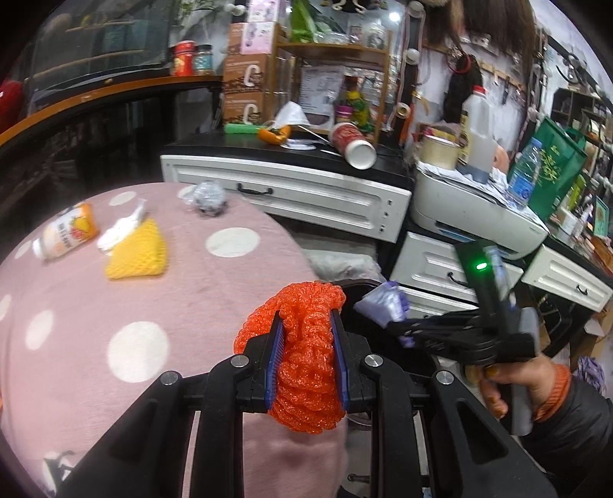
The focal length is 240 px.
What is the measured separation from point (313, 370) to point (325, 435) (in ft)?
0.313

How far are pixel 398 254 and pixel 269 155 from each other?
44.0 centimetres

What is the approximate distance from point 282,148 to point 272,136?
5.2cm

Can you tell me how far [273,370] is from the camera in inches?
2.99

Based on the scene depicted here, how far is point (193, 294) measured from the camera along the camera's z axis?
0.226 meters

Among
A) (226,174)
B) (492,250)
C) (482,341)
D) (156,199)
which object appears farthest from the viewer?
(226,174)

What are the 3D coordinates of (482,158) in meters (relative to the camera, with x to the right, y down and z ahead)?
(0.425, -0.239, 0.413)

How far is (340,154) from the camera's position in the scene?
1.861 ft

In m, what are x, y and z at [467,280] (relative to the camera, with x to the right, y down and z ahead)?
(0.132, 0.020, 0.160)

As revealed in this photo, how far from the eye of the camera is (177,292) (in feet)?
0.739

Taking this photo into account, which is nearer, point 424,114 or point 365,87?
point 424,114

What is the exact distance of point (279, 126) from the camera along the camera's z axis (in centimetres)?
60.3

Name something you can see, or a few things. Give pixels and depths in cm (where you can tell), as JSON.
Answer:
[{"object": "small drink bottle", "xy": [67, 234]}, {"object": "pink spotted table", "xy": [115, 307], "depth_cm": 19.2}, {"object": "printer", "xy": [471, 211], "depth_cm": 43.8}, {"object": "white crumpled wrapper", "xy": [121, 226], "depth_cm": 27.6}, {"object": "tipped paper cup", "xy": [353, 146], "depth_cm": 45.2}, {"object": "yellow foam net", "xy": [140, 251]}]

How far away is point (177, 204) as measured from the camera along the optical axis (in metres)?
0.377

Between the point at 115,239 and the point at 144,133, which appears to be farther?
the point at 144,133

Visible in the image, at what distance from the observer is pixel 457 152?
46.6cm

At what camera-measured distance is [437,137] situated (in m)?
0.493

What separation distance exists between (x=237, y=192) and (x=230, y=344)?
1.773 ft
